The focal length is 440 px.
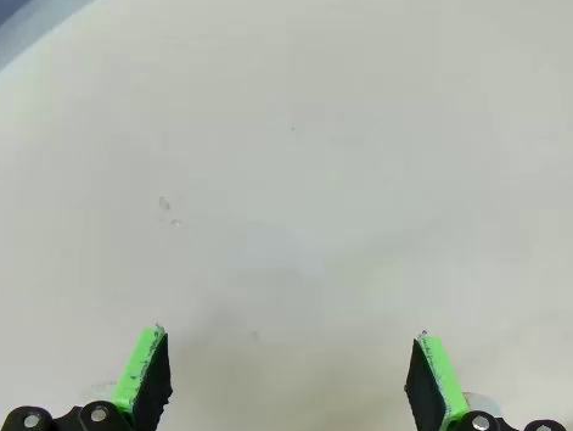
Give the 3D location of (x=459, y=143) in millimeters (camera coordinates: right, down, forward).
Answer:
(99, -42, 239)

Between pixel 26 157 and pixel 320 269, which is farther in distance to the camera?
pixel 26 157

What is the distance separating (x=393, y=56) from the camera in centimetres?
25.0

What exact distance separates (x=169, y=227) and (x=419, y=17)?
20.1 cm

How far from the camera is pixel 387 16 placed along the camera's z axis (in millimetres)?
254

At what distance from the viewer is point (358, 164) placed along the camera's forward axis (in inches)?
9.56

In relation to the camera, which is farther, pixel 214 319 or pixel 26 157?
pixel 26 157

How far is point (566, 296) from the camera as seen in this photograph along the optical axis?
0.22 metres

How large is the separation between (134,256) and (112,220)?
2.6cm

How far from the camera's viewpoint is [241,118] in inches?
9.96

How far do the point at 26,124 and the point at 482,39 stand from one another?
312mm

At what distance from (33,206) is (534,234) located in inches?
12.34

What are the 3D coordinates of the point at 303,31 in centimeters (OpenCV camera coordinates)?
(1.1, -11.4, 25.8)

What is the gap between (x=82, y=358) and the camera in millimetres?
243

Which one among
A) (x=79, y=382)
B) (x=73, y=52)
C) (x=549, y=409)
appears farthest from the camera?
(x=73, y=52)

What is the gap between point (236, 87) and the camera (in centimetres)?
25.6

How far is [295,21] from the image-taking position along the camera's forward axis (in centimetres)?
25.9

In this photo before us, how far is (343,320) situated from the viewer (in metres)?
0.23

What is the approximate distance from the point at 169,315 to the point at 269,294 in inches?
2.33

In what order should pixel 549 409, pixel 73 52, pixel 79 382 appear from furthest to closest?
pixel 73 52, pixel 79 382, pixel 549 409

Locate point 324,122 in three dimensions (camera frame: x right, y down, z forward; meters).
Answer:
(0.022, -0.053, 0.248)

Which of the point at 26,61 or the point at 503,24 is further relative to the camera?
the point at 26,61

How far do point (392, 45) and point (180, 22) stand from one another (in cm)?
13.7
